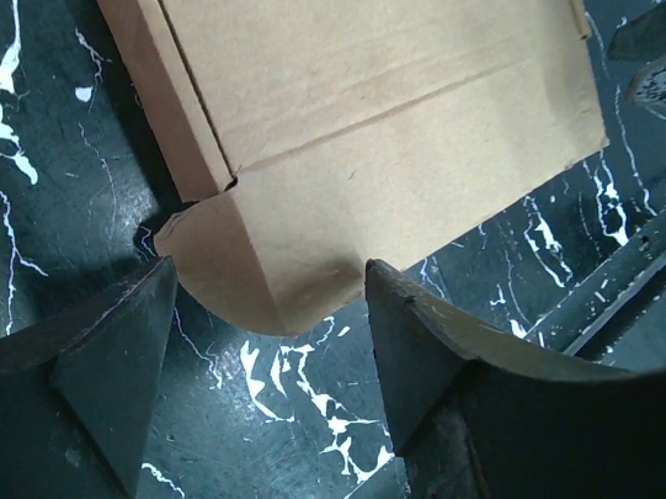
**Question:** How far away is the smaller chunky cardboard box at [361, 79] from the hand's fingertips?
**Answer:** 0.068 meters.

